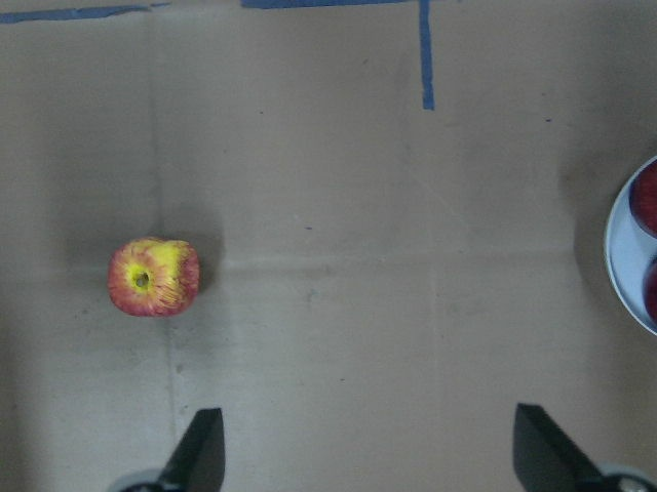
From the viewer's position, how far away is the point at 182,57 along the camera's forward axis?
16.60 inches

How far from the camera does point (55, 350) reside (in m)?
0.427

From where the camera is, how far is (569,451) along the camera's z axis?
116 mm

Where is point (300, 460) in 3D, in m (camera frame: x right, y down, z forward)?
(-0.027, 0.193, 0.430)

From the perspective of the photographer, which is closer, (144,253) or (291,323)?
(144,253)

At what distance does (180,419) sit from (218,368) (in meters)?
0.058

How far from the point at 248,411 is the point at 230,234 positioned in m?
0.161

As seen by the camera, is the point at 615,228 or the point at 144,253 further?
the point at 615,228

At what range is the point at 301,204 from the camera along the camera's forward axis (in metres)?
0.425

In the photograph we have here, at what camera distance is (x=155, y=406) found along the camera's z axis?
0.428 meters

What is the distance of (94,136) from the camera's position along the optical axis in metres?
0.423

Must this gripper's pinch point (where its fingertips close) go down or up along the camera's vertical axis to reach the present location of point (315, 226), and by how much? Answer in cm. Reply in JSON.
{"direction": "up", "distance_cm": 7.7}

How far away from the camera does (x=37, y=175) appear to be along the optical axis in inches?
16.69

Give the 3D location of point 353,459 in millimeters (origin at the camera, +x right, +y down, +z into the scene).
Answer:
(22, 192, 430)

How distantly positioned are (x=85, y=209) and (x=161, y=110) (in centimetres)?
11.2

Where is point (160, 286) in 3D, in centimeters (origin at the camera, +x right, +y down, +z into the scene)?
(-13.0, 3.0, 36.7)

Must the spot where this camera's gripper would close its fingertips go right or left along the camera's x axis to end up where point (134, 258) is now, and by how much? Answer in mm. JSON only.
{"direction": "left", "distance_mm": 162}

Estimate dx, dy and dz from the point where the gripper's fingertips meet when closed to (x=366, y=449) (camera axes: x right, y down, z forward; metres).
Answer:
(0.021, 0.125, 0.269)

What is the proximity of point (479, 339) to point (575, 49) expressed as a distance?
0.892ft

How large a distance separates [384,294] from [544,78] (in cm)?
23.9

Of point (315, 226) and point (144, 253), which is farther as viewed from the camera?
point (315, 226)

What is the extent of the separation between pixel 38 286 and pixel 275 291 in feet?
0.698

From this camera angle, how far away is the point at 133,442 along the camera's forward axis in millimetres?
429

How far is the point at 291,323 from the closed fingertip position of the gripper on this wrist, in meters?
0.271

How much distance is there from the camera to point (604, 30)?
0.421 m
